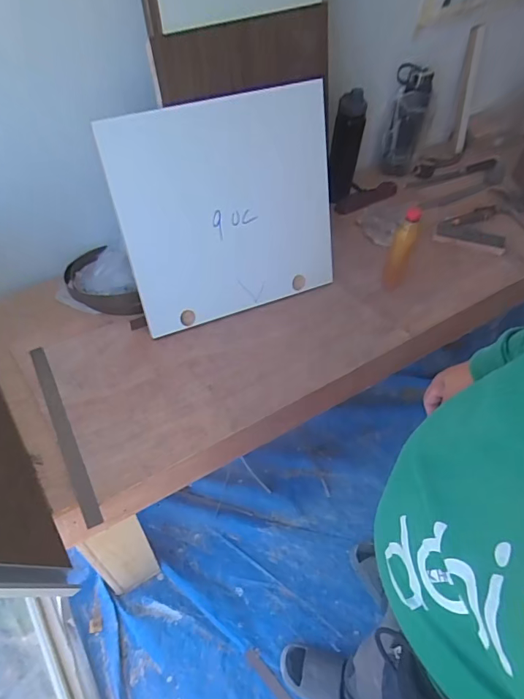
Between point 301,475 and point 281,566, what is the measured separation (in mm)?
316

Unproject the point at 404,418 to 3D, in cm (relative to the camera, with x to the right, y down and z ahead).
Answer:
(50.7, 27.7, 162.5)

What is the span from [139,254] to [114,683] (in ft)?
3.485

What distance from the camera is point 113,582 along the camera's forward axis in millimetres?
1078

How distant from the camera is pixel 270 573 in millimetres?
1229

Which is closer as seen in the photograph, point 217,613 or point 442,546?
point 442,546

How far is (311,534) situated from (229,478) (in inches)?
12.70

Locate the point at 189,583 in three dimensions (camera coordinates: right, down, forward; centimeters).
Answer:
(-21.2, 69.3, 118.4)

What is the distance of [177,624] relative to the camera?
110.5cm

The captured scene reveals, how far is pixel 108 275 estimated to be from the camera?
3.459ft

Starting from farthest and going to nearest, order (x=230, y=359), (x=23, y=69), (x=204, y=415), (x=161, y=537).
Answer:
(x=161, y=537) → (x=23, y=69) → (x=230, y=359) → (x=204, y=415)

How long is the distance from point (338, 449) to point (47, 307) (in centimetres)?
102.8

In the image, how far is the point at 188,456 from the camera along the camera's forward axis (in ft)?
2.659

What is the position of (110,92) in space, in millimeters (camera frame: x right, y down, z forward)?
(-327, -519, 1038)

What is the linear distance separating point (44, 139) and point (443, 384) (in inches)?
43.99

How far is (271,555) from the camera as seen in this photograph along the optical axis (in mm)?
1270

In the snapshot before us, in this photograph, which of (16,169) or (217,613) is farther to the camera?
(16,169)

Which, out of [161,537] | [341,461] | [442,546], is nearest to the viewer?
[442,546]

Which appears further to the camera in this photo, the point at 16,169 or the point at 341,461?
the point at 341,461

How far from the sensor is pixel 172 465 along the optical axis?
2.606ft

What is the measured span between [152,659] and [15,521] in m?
0.726

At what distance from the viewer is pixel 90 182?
52.38 inches

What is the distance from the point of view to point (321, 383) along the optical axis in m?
0.925
